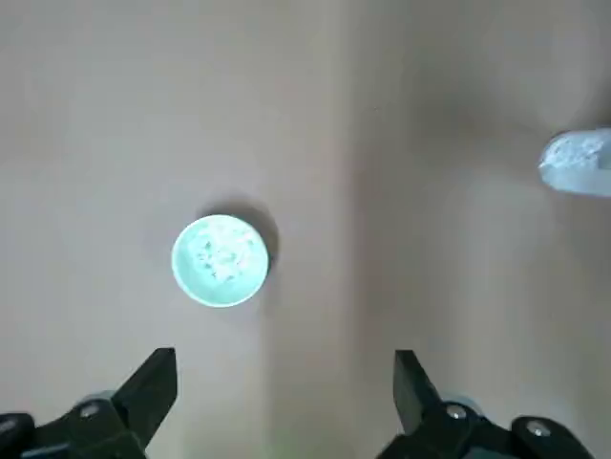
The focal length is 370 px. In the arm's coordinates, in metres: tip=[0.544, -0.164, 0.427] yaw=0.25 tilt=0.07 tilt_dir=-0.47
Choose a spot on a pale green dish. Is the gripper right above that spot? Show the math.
Pale green dish: at (220, 253)
Going straight down, the gripper lands at: (292, 220)
Gap right in the picture ≈ -0.111 m
Gap up in the picture ≈ -0.049 m
Picture right, in the arm's axes = (cos(yaw), sin(yaw)) = (cos(0.25), sin(0.25)) = (0.969, 0.247)
Picture up, in the arm's axes = (-sin(yaw), cos(yaw)) = (-0.247, 0.969)
Move = gap right × picture right + gap up × picture up = -0.111 × (0.969, 0.247) + (-0.049) × (-0.247, 0.969) = (-0.095, -0.075) m
Target = tip + move = (0.544, -0.164) + (-0.095, -0.075) = (0.449, -0.239) m
Distance to move = √((-0.095)² + (-0.075)²) = 0.121 m
Lined up (within 0.02 m)? 0.121 ≥ 0.02, so no
